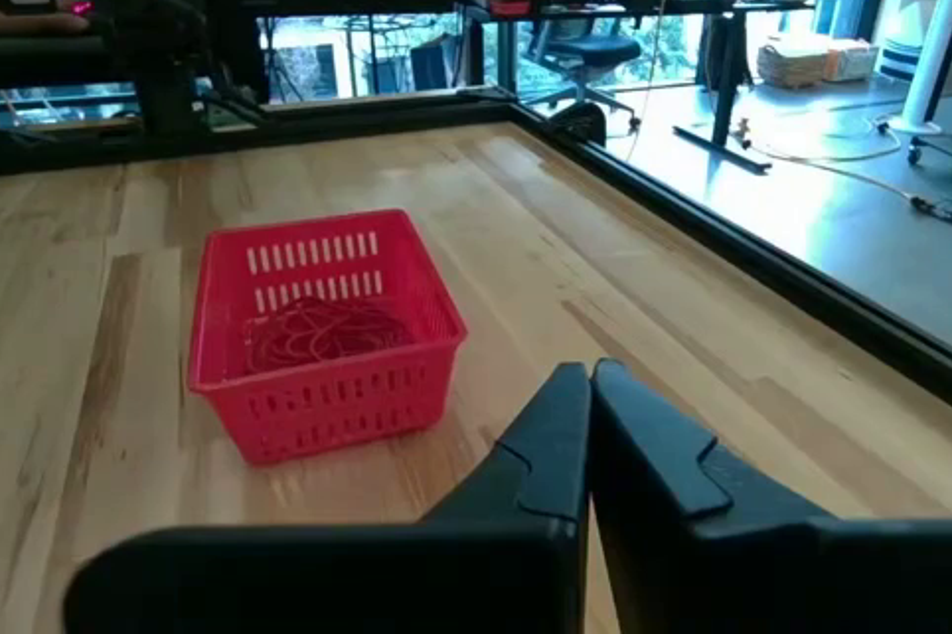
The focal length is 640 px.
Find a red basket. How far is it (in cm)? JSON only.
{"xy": [305, 409], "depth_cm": 27.2}
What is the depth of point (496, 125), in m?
0.770
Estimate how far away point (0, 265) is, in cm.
43.9
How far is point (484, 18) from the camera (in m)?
2.366
